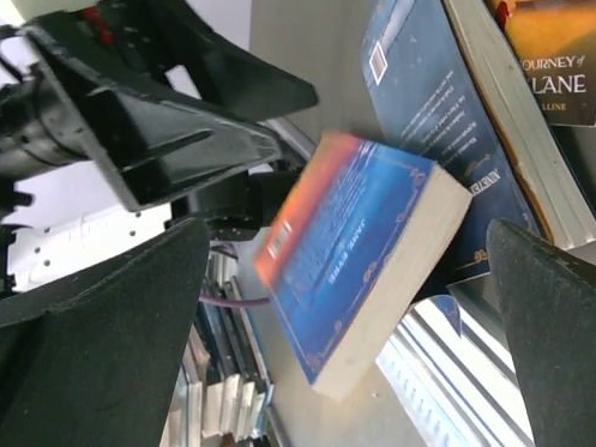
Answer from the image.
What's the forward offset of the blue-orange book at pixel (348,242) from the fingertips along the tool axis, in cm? 8.3 cm
